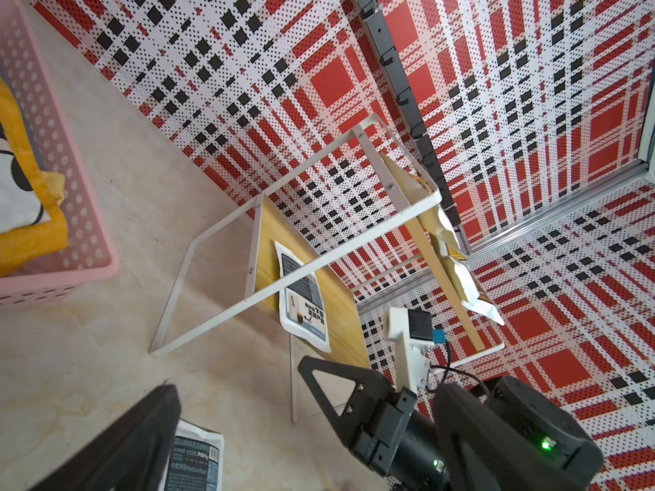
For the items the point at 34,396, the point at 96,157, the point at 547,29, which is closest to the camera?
the point at 34,396

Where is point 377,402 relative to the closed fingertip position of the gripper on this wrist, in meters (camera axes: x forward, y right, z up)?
(0.160, 0.052, -0.084)

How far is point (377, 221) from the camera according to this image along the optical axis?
85.2 cm

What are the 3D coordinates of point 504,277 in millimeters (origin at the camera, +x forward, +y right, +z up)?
(885, 531, -91)

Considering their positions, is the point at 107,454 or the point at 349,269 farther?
the point at 349,269

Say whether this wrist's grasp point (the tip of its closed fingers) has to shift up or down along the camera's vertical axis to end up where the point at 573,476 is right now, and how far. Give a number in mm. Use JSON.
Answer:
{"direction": "down", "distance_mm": 94}

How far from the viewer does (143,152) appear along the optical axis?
0.472 metres

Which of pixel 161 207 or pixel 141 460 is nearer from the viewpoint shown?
pixel 141 460

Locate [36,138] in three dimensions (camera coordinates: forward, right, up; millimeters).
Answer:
(271, -314, 108)

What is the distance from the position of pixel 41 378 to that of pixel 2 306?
0.222 feet

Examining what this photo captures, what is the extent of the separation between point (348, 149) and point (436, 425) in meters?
0.657

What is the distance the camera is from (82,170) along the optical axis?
10.25 inches

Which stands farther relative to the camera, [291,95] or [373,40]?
[291,95]

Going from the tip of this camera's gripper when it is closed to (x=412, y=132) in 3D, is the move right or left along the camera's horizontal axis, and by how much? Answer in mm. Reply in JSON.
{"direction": "right", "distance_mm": 193}

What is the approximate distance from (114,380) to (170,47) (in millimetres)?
540

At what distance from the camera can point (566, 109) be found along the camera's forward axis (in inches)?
27.75

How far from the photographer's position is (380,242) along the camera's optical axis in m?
0.904

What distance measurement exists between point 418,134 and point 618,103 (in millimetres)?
511

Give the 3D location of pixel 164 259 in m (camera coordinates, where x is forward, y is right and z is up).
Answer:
(0.405, -0.252, -0.020)

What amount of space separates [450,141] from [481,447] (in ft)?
2.431

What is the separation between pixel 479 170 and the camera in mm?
776

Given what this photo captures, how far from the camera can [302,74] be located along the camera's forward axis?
56.5cm

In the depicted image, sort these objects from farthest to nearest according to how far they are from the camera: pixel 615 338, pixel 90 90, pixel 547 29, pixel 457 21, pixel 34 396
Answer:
pixel 615 338
pixel 547 29
pixel 457 21
pixel 90 90
pixel 34 396

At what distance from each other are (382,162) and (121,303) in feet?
1.127

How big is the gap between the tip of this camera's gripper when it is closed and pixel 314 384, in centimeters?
20.2

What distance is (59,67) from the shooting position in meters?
0.395

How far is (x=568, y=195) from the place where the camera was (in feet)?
2.922
